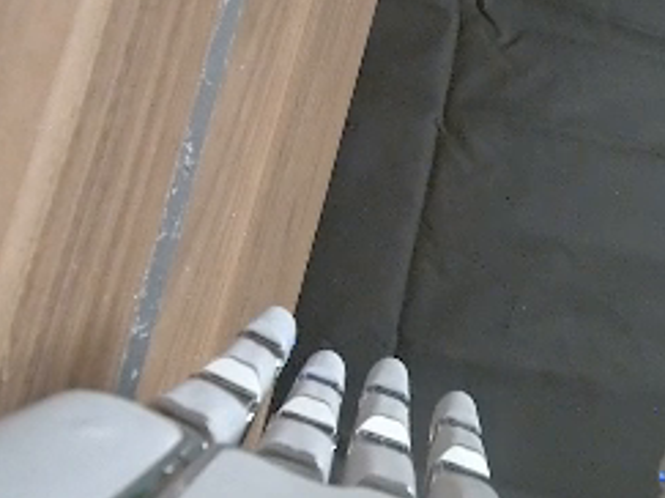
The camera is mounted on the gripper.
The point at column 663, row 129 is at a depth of 19.5 inches.
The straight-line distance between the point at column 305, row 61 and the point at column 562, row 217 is 9.7 inches.
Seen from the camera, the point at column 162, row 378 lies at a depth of 10.9 inches.
